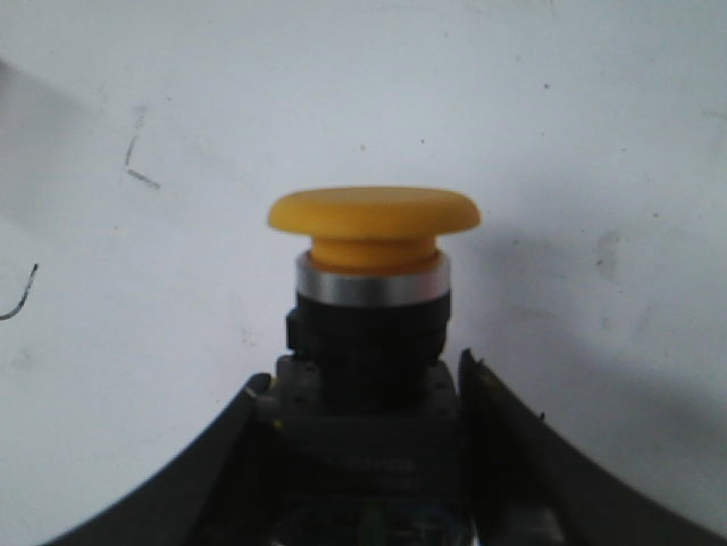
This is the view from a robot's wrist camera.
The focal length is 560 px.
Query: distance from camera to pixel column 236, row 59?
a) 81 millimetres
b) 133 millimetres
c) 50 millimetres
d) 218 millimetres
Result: d
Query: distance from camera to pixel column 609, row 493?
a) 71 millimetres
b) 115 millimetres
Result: a
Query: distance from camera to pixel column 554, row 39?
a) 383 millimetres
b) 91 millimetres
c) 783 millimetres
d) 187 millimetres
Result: d
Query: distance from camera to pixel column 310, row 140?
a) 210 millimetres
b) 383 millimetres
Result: a
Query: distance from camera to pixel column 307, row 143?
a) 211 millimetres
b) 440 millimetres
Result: a
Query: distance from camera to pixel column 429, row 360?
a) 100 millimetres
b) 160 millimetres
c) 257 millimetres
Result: a
